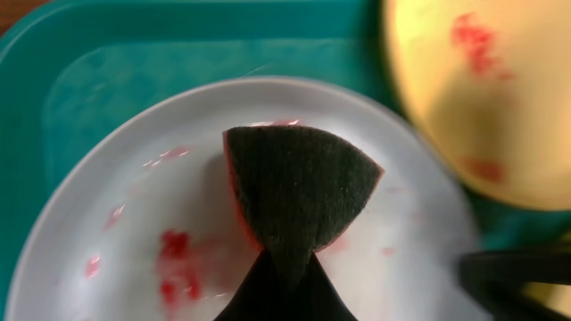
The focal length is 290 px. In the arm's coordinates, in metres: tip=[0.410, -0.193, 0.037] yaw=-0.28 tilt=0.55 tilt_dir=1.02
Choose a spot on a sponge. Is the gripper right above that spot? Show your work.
Sponge: pixel (298, 186)
Going straight down, the gripper lands at: (283, 263)
Gap right in the picture ≈ 0.002 m
Gap up in the picture ≈ 0.026 m
Picture right, in the arm's axes = (cos(yaw), sin(yaw)) = (cos(-0.28), sin(-0.28)) = (0.961, -0.276)
Picture up, in the arm's axes = (-sin(yaw), cos(yaw)) = (0.276, 0.961)
Move = gap right · picture right + gap up · picture up = 0.002 · (0.961, -0.276) + 0.026 · (0.276, 0.961) = (0.009, 0.024) m
Goal = tip + move = (0.410, -0.193) + (0.009, 0.024) = (0.419, -0.169) m
Length of the move = √(0.009² + 0.024²) = 0.026 m
Lined up (within 0.02 m)? 0.026 ≥ 0.02, so no
